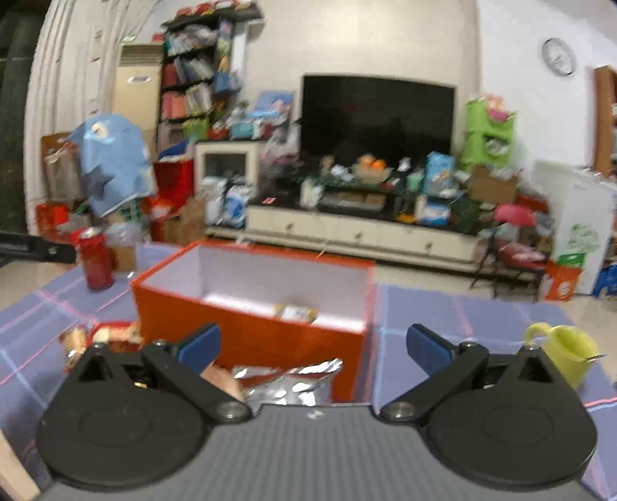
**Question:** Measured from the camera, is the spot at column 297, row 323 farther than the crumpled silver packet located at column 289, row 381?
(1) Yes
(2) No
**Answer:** 1

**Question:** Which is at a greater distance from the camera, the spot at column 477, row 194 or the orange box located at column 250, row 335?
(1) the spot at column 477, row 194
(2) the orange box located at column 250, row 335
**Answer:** 1

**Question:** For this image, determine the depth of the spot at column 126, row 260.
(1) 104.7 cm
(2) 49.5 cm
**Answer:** 2

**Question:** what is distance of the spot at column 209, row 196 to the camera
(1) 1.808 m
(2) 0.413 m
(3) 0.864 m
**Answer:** 1

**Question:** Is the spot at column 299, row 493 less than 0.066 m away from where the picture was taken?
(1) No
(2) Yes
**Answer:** 2

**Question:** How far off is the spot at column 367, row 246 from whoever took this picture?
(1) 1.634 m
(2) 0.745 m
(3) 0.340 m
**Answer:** 1

